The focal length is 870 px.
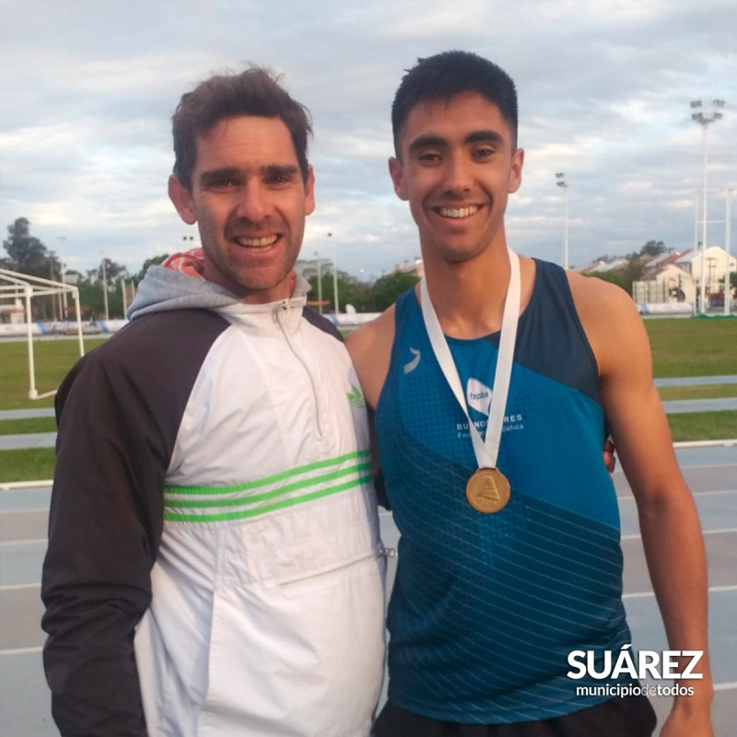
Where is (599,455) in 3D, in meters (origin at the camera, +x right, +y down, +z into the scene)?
(0.56, 0.21, 2.11)

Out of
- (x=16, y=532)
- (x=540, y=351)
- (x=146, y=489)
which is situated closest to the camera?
(x=146, y=489)

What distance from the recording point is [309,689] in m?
1.86

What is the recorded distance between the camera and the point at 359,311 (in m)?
66.2

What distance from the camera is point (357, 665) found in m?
1.95

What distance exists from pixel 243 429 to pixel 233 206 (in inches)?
20.9

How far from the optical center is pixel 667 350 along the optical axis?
24500 mm

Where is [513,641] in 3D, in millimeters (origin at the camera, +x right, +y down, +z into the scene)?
(339, 638, 2039)

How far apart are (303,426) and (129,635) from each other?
56 centimetres

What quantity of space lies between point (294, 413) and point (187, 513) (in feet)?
1.03

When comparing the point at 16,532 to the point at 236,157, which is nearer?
the point at 236,157

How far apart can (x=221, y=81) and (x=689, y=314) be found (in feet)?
187

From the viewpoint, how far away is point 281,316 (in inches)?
80.7

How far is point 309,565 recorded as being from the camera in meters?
1.89

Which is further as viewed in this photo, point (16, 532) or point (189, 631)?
point (16, 532)

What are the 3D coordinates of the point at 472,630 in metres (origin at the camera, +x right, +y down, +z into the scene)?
(0.24, 0.61, 2.04)

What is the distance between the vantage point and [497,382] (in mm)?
2070

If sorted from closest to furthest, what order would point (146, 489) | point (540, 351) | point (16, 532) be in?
1. point (146, 489)
2. point (540, 351)
3. point (16, 532)

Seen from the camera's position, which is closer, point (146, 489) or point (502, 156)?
point (146, 489)

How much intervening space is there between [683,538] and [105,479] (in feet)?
4.33

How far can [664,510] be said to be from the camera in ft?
6.84

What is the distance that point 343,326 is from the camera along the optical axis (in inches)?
1797

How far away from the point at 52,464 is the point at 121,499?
27.7 ft
